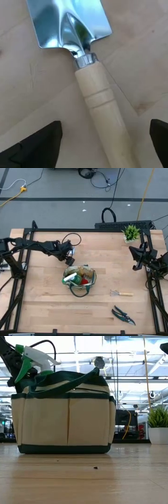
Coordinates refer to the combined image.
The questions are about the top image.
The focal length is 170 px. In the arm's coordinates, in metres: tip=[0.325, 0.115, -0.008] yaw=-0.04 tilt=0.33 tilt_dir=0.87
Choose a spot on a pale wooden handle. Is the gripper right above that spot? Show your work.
Pale wooden handle: at (105, 123)
Where the gripper would land: (103, 125)
Offset right in the picture ≈ -0.003 m
Offset up in the picture ≈ 0.005 m
Picture right, in the arm's axes = (cos(yaw), sin(yaw)) = (cos(-0.04), sin(-0.04)) = (0.999, -0.040)
Picture up, in the arm's axes = (-sin(yaw), cos(yaw)) = (0.040, 0.999)
Move = offset right × picture right + offset up × picture up = -0.003 × (0.999, -0.040) + 0.005 × (0.040, 0.999) = (-0.003, 0.005) m
Target = tip + move = (0.325, 0.115) + (-0.003, 0.005) = (0.322, 0.120) m
Distance to move = √((-0.003)² + 0.005²) = 0.006 m
Lined up (within 0.02 m)? 0.006 < 0.02, so yes
